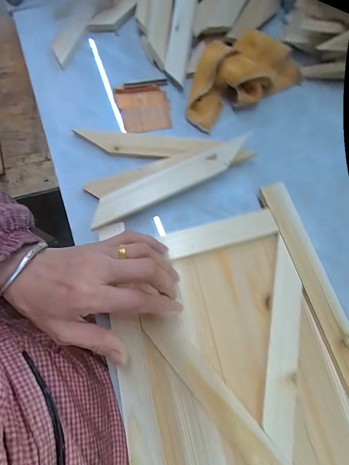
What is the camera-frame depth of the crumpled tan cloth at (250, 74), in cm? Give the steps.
Opposite edges: (186, 108), (290, 50)
Actual span parallel to the image plane ~ 14.7 cm
Span in the image = sqrt((290 - 186)**2 + (108 - 50)**2) = 119 px
Focal length ~ 270 px
Distance from the camera = focal length * actual span / span in the image = 270 * 14.7 / 119 = 33.4 cm
